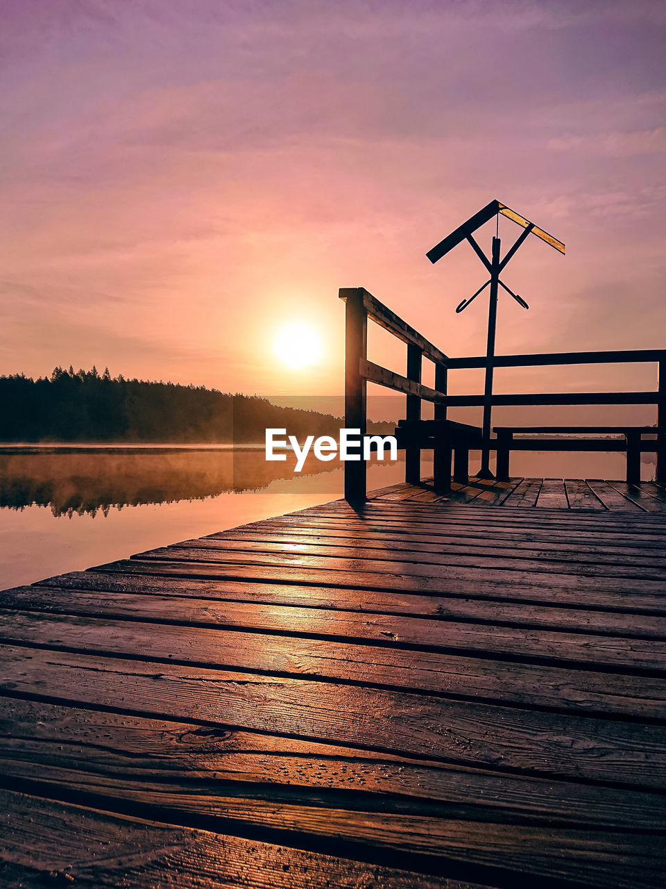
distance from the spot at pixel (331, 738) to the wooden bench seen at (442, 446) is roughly 3.3 m
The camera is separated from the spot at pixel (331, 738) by 1.7 m.
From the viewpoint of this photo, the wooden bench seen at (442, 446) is 4.7 m away.
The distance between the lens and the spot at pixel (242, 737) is 1.7 m.
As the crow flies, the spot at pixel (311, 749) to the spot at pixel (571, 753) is 0.6 m.
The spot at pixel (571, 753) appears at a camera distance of 1.6 m.
